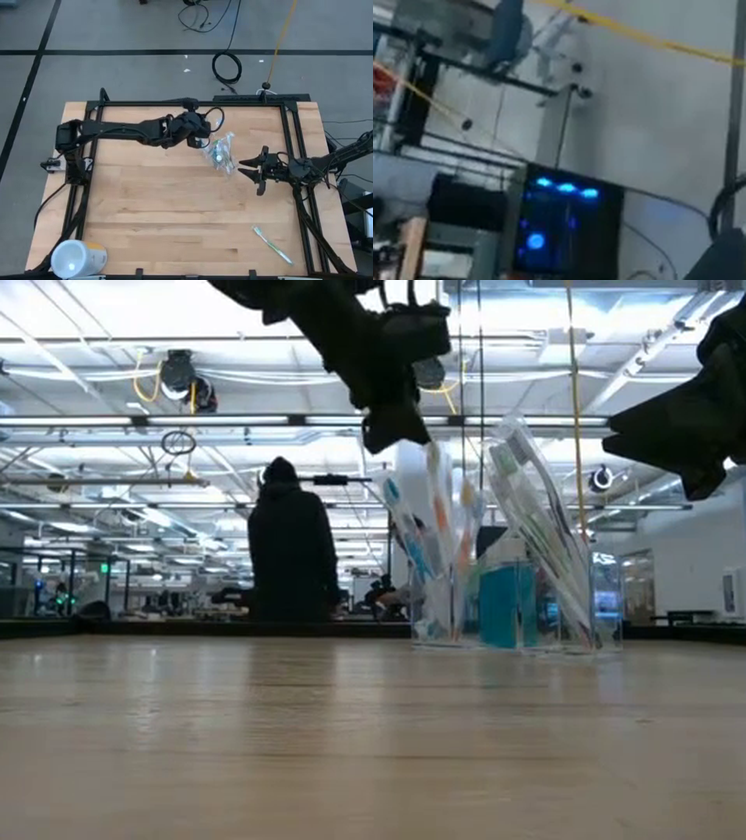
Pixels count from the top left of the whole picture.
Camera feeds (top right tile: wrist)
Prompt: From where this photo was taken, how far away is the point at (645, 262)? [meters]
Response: 2.16 meters

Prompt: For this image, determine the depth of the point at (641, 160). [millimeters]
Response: 2402 millimeters

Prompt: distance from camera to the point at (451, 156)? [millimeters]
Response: 3051 millimeters

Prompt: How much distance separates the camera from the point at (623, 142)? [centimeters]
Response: 263 centimeters

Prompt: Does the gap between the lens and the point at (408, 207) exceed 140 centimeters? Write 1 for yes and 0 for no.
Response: 1

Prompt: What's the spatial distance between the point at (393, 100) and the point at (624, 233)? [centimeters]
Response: 133 centimeters

